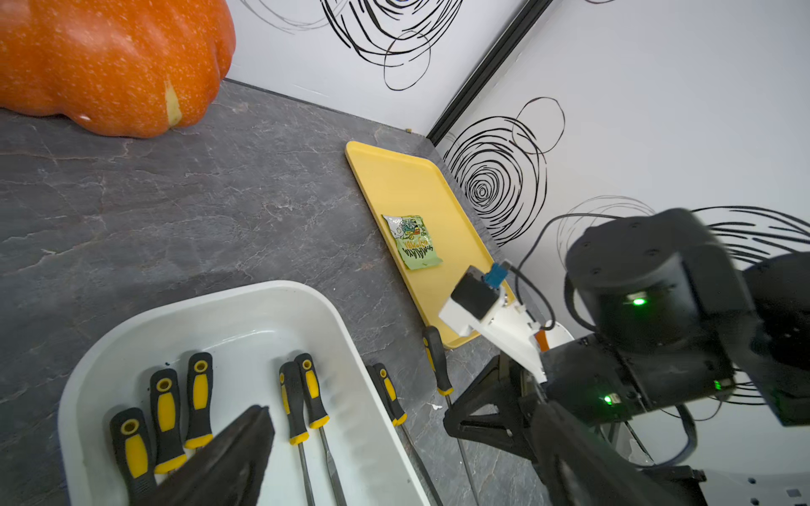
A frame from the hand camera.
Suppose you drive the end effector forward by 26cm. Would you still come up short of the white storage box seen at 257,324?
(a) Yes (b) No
(b) No
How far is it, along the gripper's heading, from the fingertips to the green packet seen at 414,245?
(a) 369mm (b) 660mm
(a) 369mm
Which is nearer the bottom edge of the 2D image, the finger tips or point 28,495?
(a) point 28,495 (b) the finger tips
(a) point 28,495
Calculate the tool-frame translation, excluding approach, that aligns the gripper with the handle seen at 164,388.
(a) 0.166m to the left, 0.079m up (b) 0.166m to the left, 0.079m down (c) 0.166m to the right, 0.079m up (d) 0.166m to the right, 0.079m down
(b) 0.166m to the left, 0.079m down
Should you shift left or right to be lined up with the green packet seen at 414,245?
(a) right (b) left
(a) right
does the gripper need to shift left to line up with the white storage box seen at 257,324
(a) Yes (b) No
(a) Yes
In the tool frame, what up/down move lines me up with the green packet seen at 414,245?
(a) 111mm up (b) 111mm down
(b) 111mm down
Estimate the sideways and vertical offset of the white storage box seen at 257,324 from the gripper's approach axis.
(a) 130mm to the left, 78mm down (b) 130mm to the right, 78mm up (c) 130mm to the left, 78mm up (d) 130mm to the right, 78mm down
(a) 130mm to the left, 78mm down
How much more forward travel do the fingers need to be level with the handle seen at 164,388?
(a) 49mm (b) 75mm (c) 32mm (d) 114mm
(b) 75mm
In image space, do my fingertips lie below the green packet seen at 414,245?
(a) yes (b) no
(a) yes
